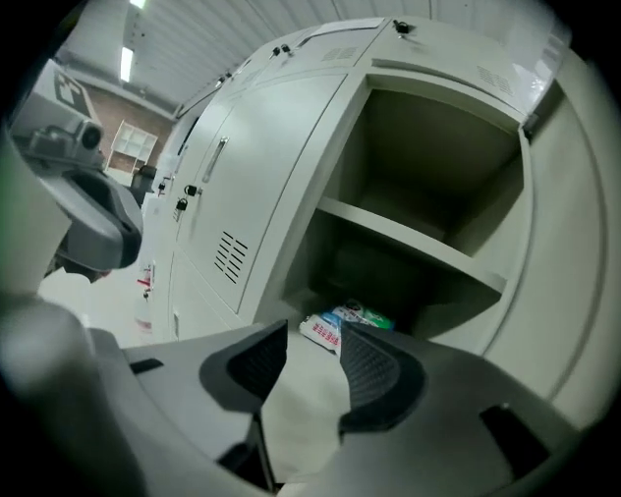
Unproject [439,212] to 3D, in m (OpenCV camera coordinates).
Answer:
(0.455, -0.128, 0.415)

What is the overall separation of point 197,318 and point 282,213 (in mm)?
294

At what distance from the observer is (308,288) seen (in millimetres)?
422

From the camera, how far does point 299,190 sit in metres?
0.167

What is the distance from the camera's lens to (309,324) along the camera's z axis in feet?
0.688

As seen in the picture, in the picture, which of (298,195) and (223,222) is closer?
(298,195)

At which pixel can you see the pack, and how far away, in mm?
(322, 330), 205 mm

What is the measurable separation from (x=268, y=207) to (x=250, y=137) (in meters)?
0.160

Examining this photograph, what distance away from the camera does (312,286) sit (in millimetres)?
454

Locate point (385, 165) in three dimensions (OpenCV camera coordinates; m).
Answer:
(0.235, -0.262, 0.400)

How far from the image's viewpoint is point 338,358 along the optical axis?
7.56 inches

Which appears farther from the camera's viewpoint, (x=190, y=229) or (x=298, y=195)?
(x=190, y=229)

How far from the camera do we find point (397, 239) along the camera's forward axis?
17.0cm

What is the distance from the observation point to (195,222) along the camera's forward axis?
0.889 ft

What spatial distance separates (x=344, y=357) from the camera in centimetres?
9.2

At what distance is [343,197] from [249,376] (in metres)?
0.361

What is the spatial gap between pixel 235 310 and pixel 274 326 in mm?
154

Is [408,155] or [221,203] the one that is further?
[408,155]
